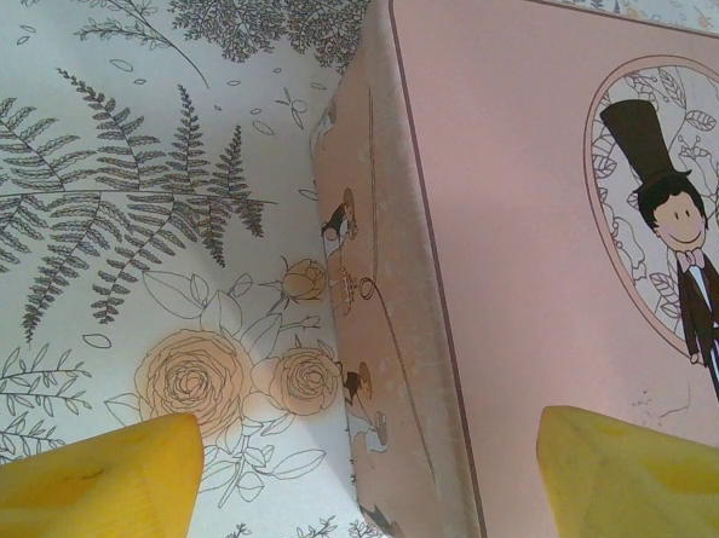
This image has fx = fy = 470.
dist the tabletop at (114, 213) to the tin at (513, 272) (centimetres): 14
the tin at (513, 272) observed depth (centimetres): 12
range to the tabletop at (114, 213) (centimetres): 17
